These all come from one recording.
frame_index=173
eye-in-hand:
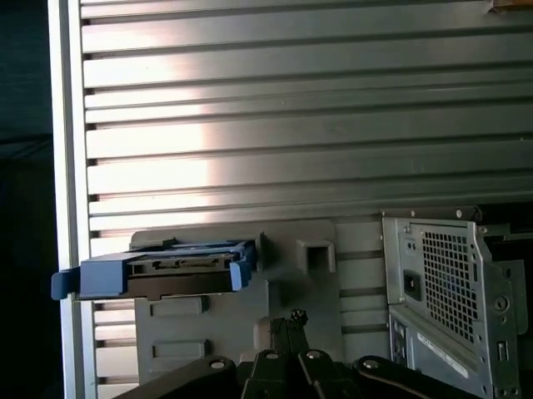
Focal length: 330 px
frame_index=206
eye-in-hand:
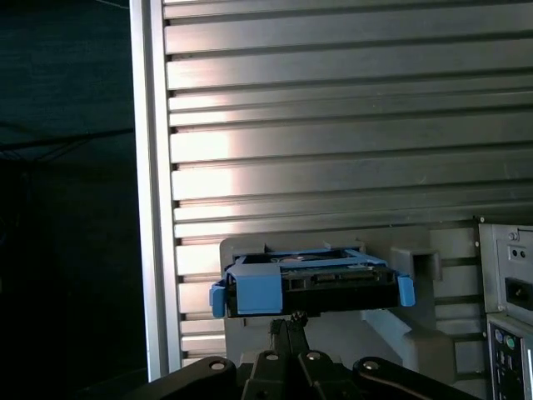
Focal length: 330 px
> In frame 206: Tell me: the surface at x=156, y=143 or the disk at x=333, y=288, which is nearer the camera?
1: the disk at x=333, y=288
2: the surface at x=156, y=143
1
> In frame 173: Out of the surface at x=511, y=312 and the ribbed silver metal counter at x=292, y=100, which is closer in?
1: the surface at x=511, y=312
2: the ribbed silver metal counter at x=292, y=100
1
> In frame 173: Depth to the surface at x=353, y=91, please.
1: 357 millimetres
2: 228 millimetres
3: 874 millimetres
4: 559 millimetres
1
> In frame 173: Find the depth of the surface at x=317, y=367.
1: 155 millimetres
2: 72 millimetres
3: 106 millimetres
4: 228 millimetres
3
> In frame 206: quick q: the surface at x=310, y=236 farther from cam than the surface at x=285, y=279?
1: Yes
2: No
1
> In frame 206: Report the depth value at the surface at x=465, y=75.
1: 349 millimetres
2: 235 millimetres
1
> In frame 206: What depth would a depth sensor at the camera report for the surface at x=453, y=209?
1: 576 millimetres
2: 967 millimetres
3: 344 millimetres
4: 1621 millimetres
3
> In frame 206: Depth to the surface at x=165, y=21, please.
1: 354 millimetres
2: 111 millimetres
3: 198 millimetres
1
